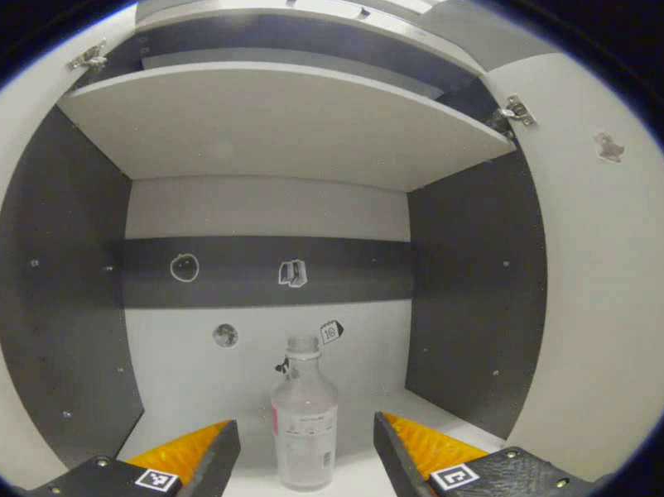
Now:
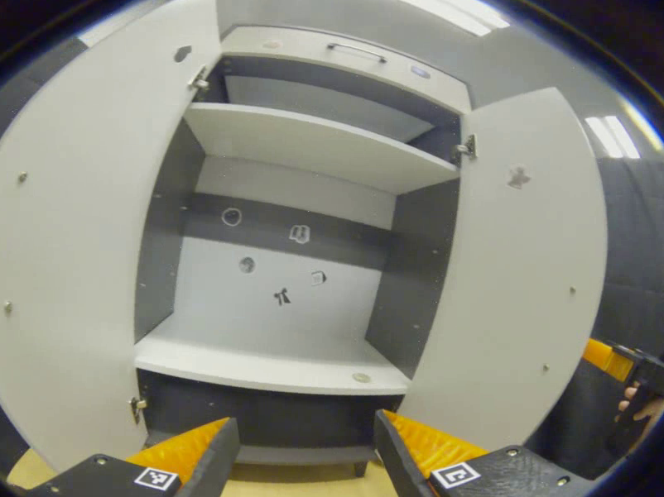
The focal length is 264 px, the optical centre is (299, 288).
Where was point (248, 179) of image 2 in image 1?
[196, 204]
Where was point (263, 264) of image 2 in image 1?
[249, 328]
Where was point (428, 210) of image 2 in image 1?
[467, 205]
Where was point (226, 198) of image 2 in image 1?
[171, 241]
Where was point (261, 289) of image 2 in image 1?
[254, 363]
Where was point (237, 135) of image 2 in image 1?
[160, 132]
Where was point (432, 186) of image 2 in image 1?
[464, 171]
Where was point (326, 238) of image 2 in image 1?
[329, 272]
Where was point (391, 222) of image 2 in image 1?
[408, 230]
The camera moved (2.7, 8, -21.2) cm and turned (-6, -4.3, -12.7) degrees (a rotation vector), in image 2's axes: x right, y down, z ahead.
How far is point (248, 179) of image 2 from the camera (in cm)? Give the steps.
Match in image 1: (196, 204)
Lens distortion: too large to triangulate
Depth: about 58.1 cm
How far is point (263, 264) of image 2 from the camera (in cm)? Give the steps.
Match in image 1: (249, 328)
Lens distortion: too large to triangulate
Depth: about 62.5 cm
